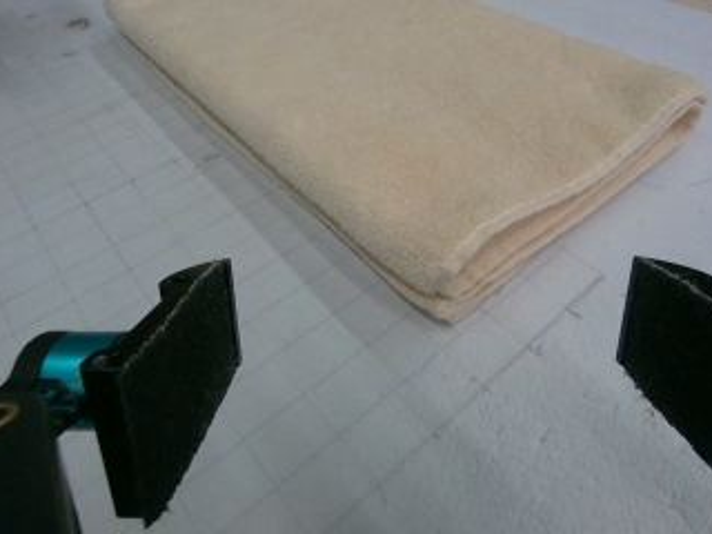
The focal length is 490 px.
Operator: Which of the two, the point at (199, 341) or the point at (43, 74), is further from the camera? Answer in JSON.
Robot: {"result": "point at (43, 74)"}
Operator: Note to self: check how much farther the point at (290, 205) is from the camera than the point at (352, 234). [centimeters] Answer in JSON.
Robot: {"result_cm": 4.1}
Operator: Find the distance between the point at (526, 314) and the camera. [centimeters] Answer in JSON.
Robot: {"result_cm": 17.7}
